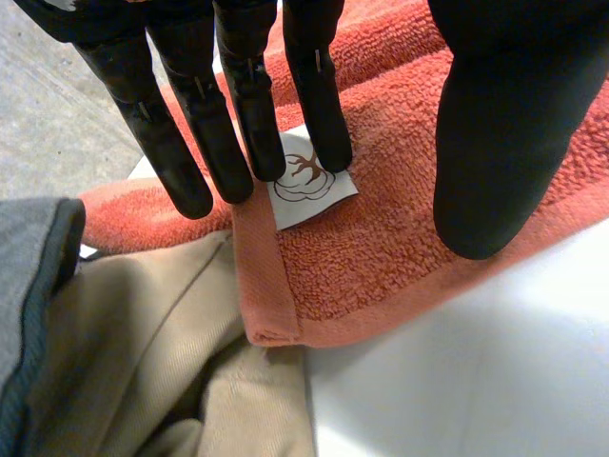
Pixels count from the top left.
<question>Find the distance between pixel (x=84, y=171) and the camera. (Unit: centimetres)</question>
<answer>51.9cm</answer>
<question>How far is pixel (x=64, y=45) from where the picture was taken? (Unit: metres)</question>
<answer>0.507m</answer>
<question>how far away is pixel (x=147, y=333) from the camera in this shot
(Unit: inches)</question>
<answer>4.7in</answer>
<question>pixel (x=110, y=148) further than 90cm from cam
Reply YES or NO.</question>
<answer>NO</answer>
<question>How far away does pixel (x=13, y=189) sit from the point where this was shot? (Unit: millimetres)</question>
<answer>464mm</answer>
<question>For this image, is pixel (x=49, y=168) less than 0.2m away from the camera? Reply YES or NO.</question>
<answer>NO</answer>
